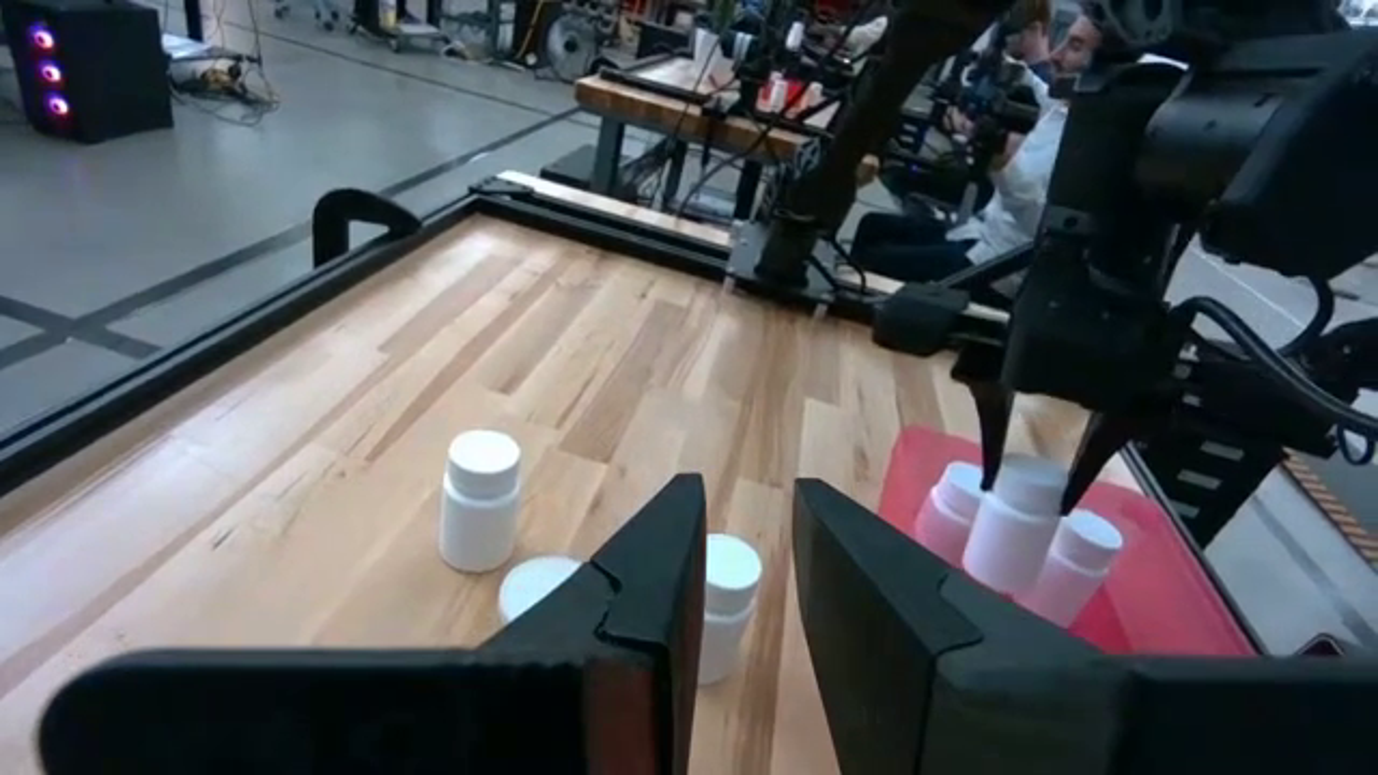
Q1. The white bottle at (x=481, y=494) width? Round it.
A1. 4 cm

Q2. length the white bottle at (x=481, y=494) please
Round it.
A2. 8 cm

